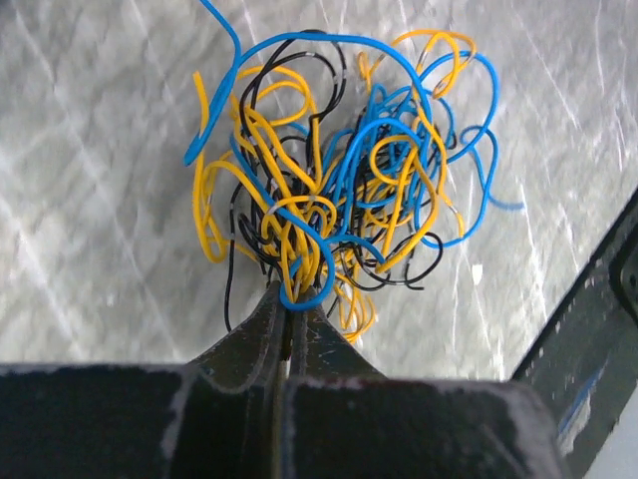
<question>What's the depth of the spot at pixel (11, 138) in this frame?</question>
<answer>13.5 centimetres.</answer>
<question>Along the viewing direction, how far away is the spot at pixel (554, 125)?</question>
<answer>25.6 centimetres.</answer>
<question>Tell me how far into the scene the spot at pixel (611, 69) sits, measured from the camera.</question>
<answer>27.6 centimetres.</answer>
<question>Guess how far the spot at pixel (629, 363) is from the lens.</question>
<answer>32.1 centimetres.</answer>
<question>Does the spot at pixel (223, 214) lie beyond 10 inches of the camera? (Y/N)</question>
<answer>N.</answer>
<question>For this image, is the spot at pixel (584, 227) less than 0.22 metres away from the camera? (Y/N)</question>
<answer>N.</answer>
